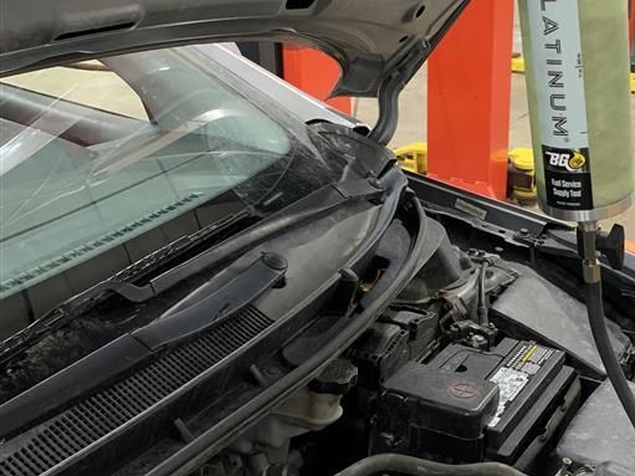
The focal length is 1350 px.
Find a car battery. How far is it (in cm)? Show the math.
Position in the image: (480, 402)
Edge pixels: (378, 418), (579, 385)
Apparent span = √((579 - 378)² + (418 - 385)²) = 204 px
Actual span ≈ 18.7 cm
Distance = focal length · actual span / apparent span = 1350 · 18.7 / 204 = 123.8 cm
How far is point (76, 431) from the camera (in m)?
0.954
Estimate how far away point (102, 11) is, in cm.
104.0
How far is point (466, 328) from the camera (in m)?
1.375
